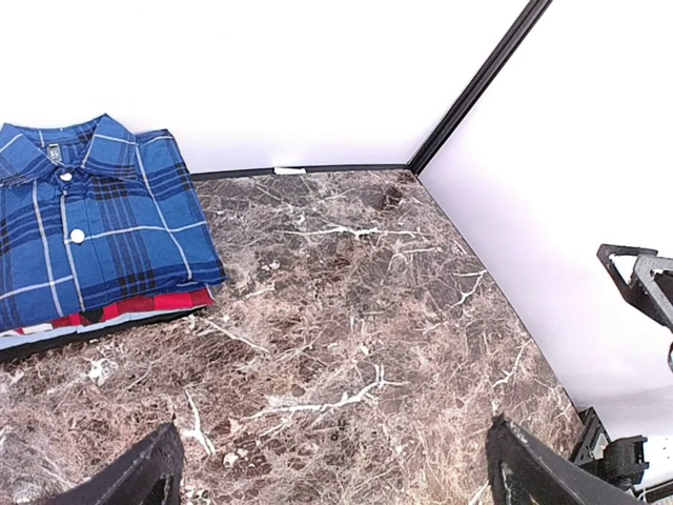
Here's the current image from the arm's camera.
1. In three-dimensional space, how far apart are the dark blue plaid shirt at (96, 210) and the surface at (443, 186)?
About 76.5 cm, straight-line.
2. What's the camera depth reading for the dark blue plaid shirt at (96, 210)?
It's roughly 28.4 cm from the lens.
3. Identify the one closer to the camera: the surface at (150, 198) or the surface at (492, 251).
It's the surface at (150, 198).
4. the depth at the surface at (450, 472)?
The depth is 39.4 cm.
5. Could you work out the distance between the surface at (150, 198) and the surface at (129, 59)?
That's roughly 17.2 cm.
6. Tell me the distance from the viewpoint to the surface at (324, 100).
55.6 cm, roughly.
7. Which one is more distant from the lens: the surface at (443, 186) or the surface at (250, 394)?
I think the surface at (443, 186).
